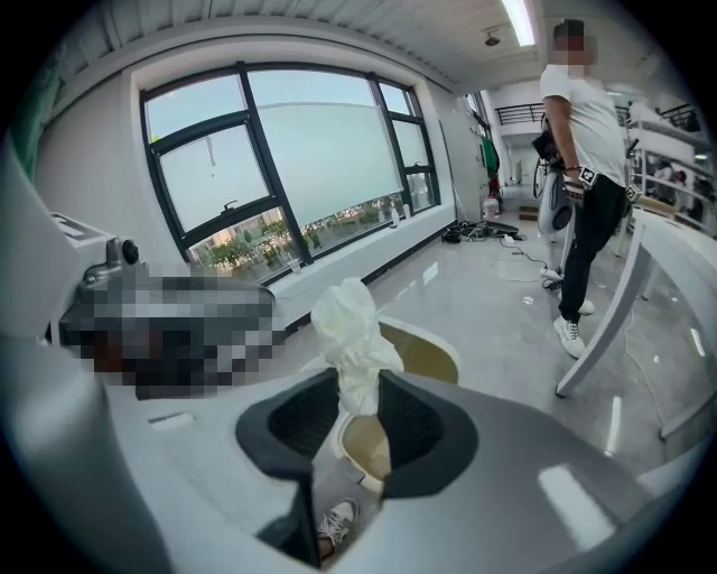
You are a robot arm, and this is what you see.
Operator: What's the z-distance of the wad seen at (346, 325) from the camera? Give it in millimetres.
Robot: roughly 101 millimetres
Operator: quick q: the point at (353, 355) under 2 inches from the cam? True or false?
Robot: false
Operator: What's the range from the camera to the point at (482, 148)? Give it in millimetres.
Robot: roughly 2020 millimetres
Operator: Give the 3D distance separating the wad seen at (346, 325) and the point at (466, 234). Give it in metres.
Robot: roughly 2.559 metres
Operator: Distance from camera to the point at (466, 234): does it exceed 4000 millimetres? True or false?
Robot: false
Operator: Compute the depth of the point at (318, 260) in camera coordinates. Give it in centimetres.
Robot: roughly 162.5 centimetres
